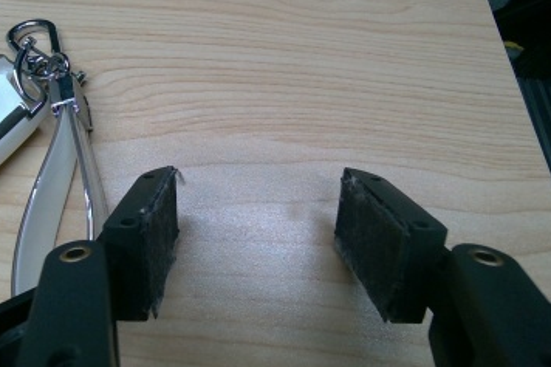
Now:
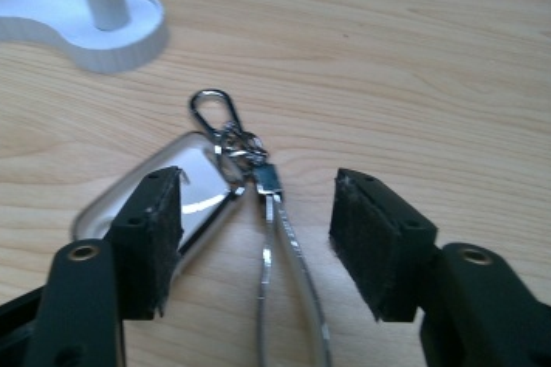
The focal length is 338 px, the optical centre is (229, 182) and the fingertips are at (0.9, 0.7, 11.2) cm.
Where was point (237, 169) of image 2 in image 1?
[40, 89]
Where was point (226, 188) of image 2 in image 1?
[20, 107]
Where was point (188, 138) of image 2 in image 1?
out of view
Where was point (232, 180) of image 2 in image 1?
[31, 99]
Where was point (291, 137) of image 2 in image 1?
[119, 59]
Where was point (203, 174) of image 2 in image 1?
[2, 98]
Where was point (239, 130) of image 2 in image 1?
[53, 55]
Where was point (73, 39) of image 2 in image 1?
out of view
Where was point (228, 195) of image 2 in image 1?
[23, 115]
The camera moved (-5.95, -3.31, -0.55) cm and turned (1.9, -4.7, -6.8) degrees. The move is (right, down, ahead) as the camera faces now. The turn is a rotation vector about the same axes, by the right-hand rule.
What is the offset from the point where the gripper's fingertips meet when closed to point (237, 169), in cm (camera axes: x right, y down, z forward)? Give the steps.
Match in image 1: (40, 89)
Lens distortion: small
Without the rotation = (40, 89) rotated by (-1.9, 4.7, 6.8) degrees = (87, 85)
Parallax in x = 87 - 237 = -150 px
Pixels from centre = 87 - 229 = -142 px
Depth = (focal length * move right - pixels from centre * move ahead) / parallax = (338 * (-5.95) - (-142) * (-0.55)) / (-150) = (-2011.1 - 78.1) / (-150) = -2089.2 / (-150) = 13.9 cm
Right of the camera = (x - centre x) * depth / focal length = (237 - 229) * 13.9 / 338 = 0.3 cm
Down from the camera = (y - centre y) * depth / focal length = (169 - 182) * 13.9 / 338 = -0.5 cm
Offset = (right, down, depth) - fingertips = (0.3, -0.5, 13.9) - (0.9, 0.7, 11.2) = (-0.6, -1.2, 2.7) cm
Between the fingers? no
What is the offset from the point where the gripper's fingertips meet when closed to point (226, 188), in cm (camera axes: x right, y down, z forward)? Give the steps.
Match in image 1: (20, 107)
Lens distortion: small
Without the rotation = (20, 107) rotated by (-1.9, 4.7, 6.8) degrees = (67, 100)
Parallax in x = 67 - 226 = -159 px
Pixels from centre = 67 - 229 = -162 px
Depth = (focal length * move right - pixels from centre * move ahead) / parallax = (338 * (-5.95) - (-162) * (-0.55)) / (-159) = (-2011.1 - 89.1) / (-159) = -2100.2 / (-159) = 13.2 cm
Right of the camera = (x - centre x) * depth / focal length = (226 - 229) * 13.2 / 338 = -0.1 cm
Down from the camera = (y - centre y) * depth / focal length = (188 - 182) * 13.2 / 338 = 0.2 cm
Offset = (right, down, depth) - fingertips = (-0.1, 0.2, 13.2) - (0.9, 0.7, 11.2) = (-1.0, -0.5, 2.0) cm
Between the fingers? no
